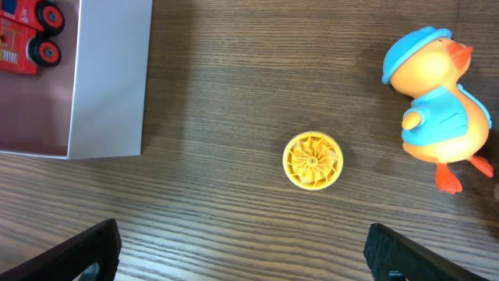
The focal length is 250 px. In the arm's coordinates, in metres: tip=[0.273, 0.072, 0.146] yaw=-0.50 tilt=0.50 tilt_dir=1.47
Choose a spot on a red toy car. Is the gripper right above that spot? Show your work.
Red toy car: at (32, 18)
Spot straight below the gripper: (280, 179)
Error right in the image ≈ -0.269 m
Error up in the image ≈ 0.173 m
Image right, in the arm's axes = (cos(yaw), sin(yaw)) = (cos(-0.50), sin(-0.50)) = (0.878, -0.479)
Image up, in the arm's axes = (-sin(yaw), cos(yaw)) = (0.479, 0.878)
Move = error right × image right + error up × image up = -0.269 × (0.878, -0.479) + 0.173 × (0.479, 0.878) = (-0.153, 0.281) m
Goal = tip + move = (0.273, 0.072) + (-0.153, 0.281) = (0.120, 0.353) m
Length of the move = √((-0.153)² + 0.281²) = 0.320 m
Lined up (within 0.02 m)? 0.320 ≥ 0.02, so no
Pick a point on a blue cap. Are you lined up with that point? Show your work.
Blue cap: at (419, 37)
Spot straight below the gripper: (280, 179)
Error right in the image ≈ 0.107 m
Error up in the image ≈ 0.114 m
Image right, in the arm's axes = (cos(yaw), sin(yaw)) = (cos(-0.50), sin(-0.50)) = (0.878, -0.479)
Image up, in the arm's axes = (-sin(yaw), cos(yaw)) = (0.479, 0.878)
Move = error right × image right + error up × image up = 0.107 × (0.878, -0.479) + 0.114 × (0.479, 0.878) = (0.149, 0.049) m
Goal = tip + move = (0.273, 0.072) + (0.149, 0.049) = (0.422, 0.121) m
Length of the move = √(0.149² + 0.049²) = 0.157 m
Lined up (within 0.02 m)? 0.157 ≥ 0.02, so no
